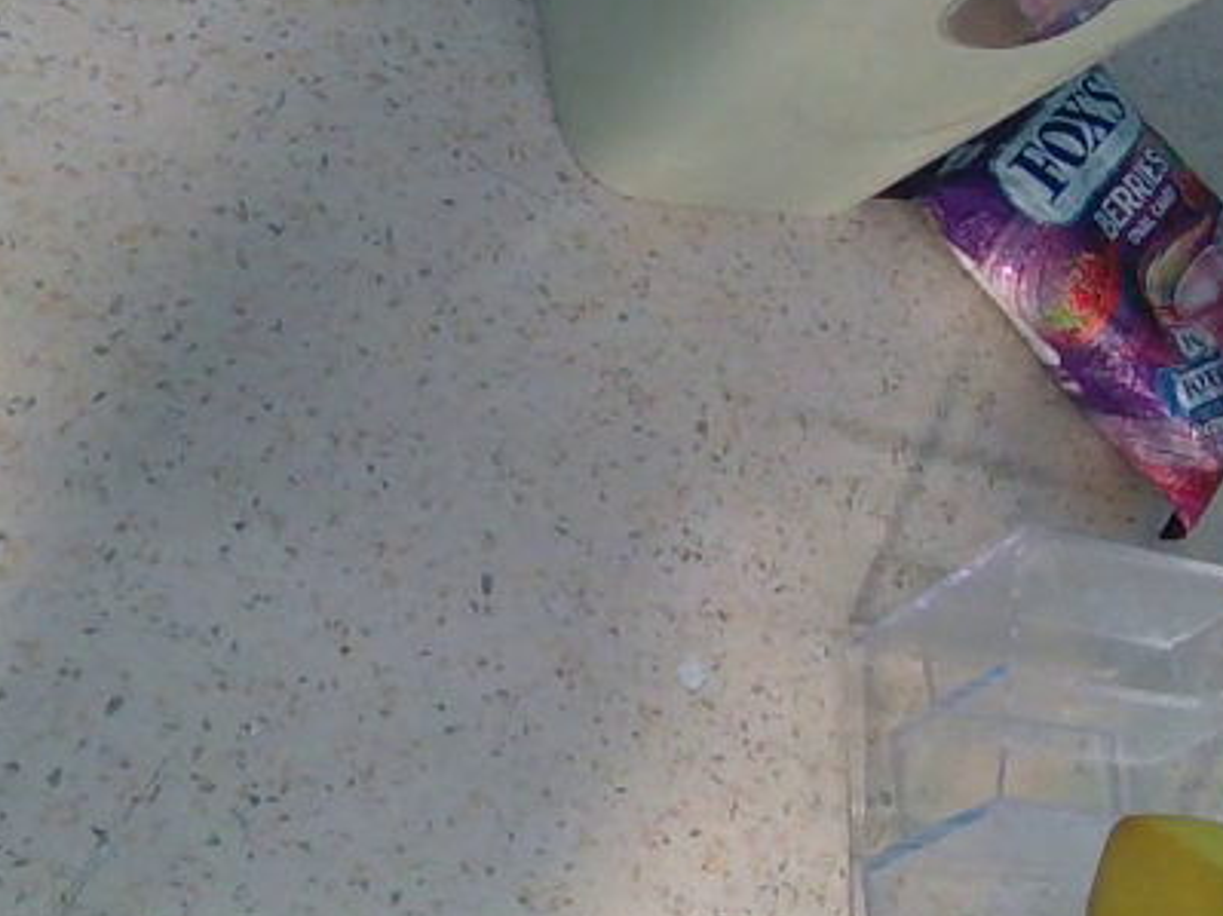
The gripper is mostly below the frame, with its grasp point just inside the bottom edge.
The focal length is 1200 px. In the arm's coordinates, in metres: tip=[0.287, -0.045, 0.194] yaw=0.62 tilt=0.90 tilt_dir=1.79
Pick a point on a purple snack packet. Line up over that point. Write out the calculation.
Purple snack packet: pixel (1138, 289)
Going straight down, the gripper lands at: (119, 861)
Gap right in the image: about 0.302 m
Gap up in the image: about 0.179 m
Image right, in the arm's axes = (cos(yaw), sin(yaw)) = (cos(0.62), sin(0.62)) = (0.814, 0.581)
Image up, in the arm's axes = (-sin(yaw), cos(yaw)) = (-0.581, 0.814)
Move = gap right * image right + gap up * image up = 0.302 * (0.814, 0.581) + 0.179 * (-0.581, 0.814) = (0.142, 0.321) m
Target = tip + move = (0.287, -0.045) + (0.142, 0.321) = (0.429, 0.276) m
Distance to move = sqrt(0.142^2 + 0.321^2) = 0.351 m
Lined up before the move (within 0.02 m)? 0.351 >= 0.02, so no
